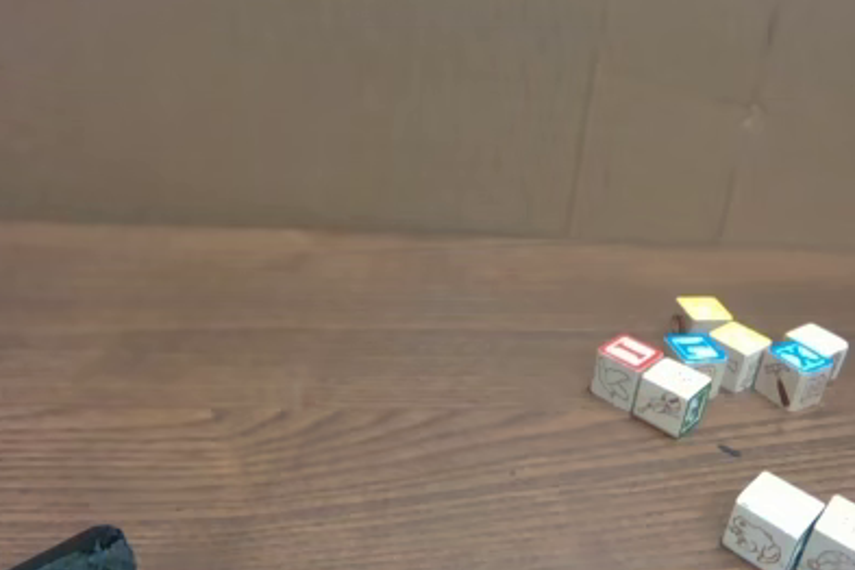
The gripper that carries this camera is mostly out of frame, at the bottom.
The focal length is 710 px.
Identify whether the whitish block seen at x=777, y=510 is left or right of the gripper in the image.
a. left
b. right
b. right

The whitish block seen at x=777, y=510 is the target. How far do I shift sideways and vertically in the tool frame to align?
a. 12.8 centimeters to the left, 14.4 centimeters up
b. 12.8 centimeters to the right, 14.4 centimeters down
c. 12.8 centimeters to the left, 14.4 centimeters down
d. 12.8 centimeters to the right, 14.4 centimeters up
b. 12.8 centimeters to the right, 14.4 centimeters down

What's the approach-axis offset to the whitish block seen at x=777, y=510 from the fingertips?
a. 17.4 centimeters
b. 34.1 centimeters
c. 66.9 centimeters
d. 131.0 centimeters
a. 17.4 centimeters

